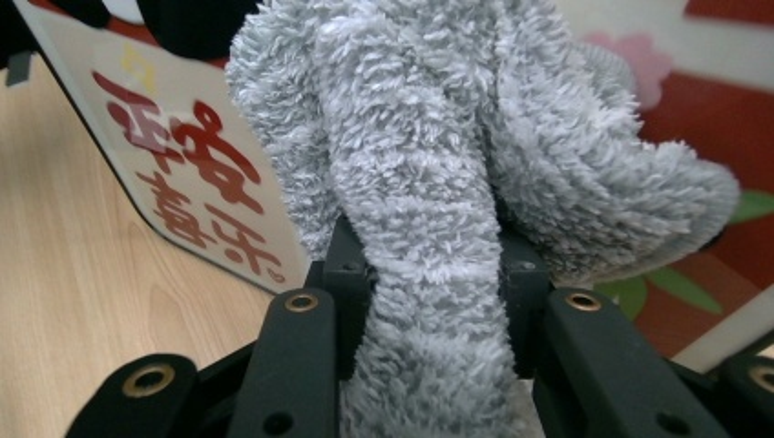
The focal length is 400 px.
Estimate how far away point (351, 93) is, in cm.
7.8
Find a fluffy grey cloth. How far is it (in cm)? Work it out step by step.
Location: (457, 156)
Edge pixels: (292, 218), (727, 218)
Apparent size = 727 - 292 = 435 px
Actual size: about 9.2 cm
Distance from the camera = focal length * actual size / apparent size = 400 * 9.2 / 435 = 8.5 cm
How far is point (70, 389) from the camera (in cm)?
23.9
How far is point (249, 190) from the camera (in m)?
0.182
